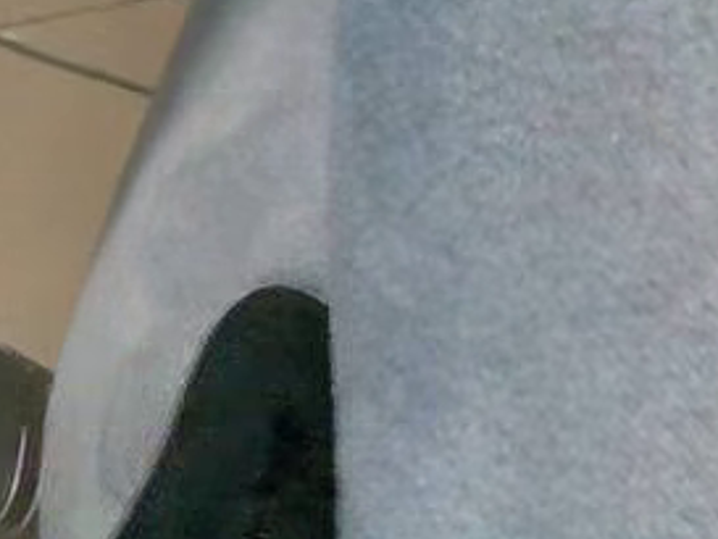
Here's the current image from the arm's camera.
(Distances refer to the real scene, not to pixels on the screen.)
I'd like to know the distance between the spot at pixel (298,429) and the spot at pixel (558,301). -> 2.0 centimeters
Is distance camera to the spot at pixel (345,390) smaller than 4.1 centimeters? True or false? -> false
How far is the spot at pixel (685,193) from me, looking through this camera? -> 5.7 centimeters
